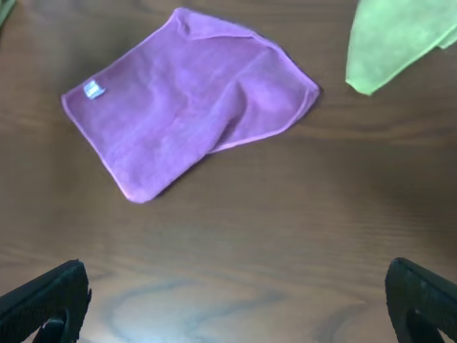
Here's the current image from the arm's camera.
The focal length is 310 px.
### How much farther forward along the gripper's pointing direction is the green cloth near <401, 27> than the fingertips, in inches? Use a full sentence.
Only counting the approach direction, the green cloth near <401, 27> is forward of the fingertip plane by 14.2 inches.

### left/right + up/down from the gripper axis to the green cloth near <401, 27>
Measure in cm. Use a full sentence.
In the gripper's own frame, pointing the fingers straight at the green cloth near <401, 27> calls for a shift of 21.3 centimetres to the right and 7.5 centimetres up.

